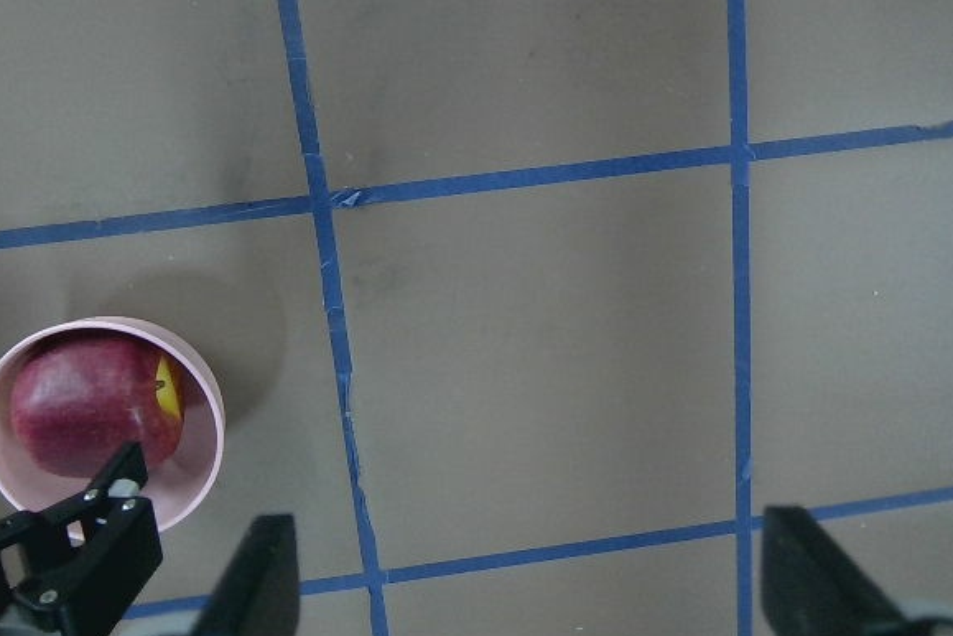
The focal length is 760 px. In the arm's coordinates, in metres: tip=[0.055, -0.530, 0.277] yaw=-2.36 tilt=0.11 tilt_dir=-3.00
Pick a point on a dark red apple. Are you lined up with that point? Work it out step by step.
Dark red apple: at (92, 391)
Where the gripper would land: (450, 275)
Gap right in the image ≈ -0.176 m
Gap up in the image ≈ -0.035 m
Image right, in the arm's axes = (cos(yaw), sin(yaw)) = (cos(-2.36), sin(-2.36)) = (-0.710, -0.704)
Image up, in the arm's axes = (-sin(yaw), cos(yaw)) = (0.704, -0.710)
Move = gap right × image right + gap up × image up = -0.176 × (-0.710, -0.704) + (-0.035) × (0.704, -0.710) = (0.100, 0.149) m
Goal = tip + move = (0.055, -0.530) + (0.100, 0.149) = (0.155, -0.381) m
Distance to move = √(0.100² + 0.149²) = 0.179 m
Lined up (within 0.02 m)? 0.179 ≥ 0.02, so no
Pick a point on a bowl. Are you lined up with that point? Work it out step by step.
Bowl: at (180, 481)
Where the gripper would land: (450, 275)
Gap right in the image ≈ -0.150 m
Gap up in the image ≈ -0.099 m
Image right, in the arm's axes = (cos(yaw), sin(yaw)) = (cos(-2.36), sin(-2.36)) = (-0.710, -0.704)
Image up, in the arm's axes = (-sin(yaw), cos(yaw)) = (0.704, -0.710)
Move = gap right × image right + gap up × image up = -0.150 × (-0.710, -0.704) + (-0.099) × (0.704, -0.710) = (0.037, 0.176) m
Goal = tip + move = (0.055, -0.530) + (0.037, 0.176) = (0.092, -0.354) m
Distance to move = √(0.037² + 0.176²) = 0.180 m
Lined up (within 0.02 m)? 0.180 ≥ 0.02, so no
